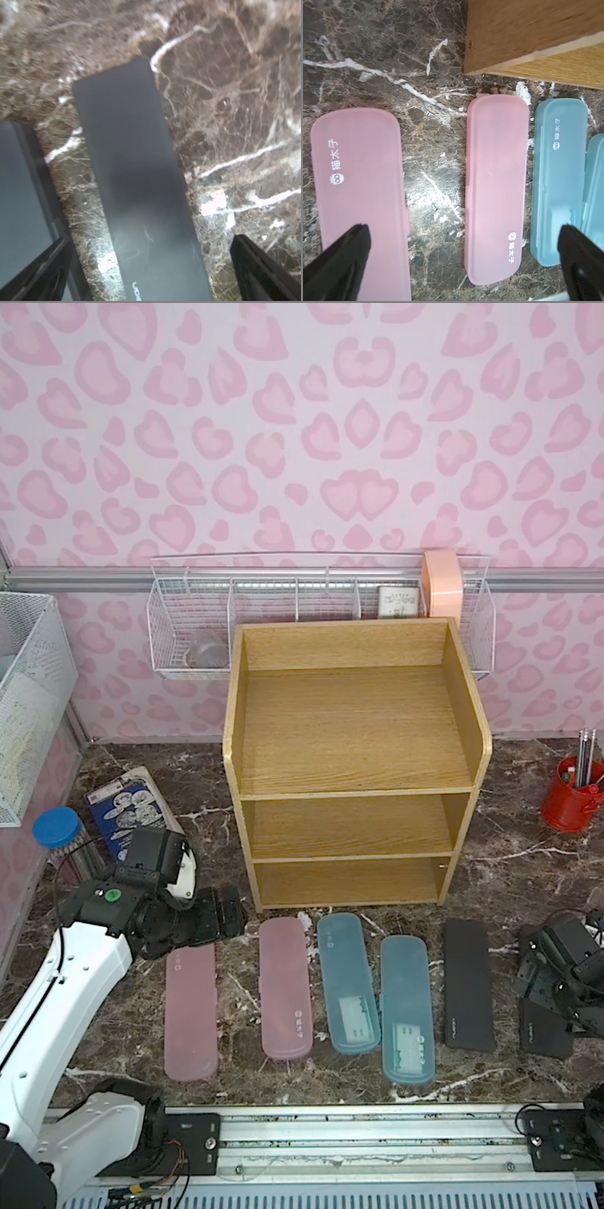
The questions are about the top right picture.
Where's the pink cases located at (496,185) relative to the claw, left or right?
Right
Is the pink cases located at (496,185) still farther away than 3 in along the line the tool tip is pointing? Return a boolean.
True
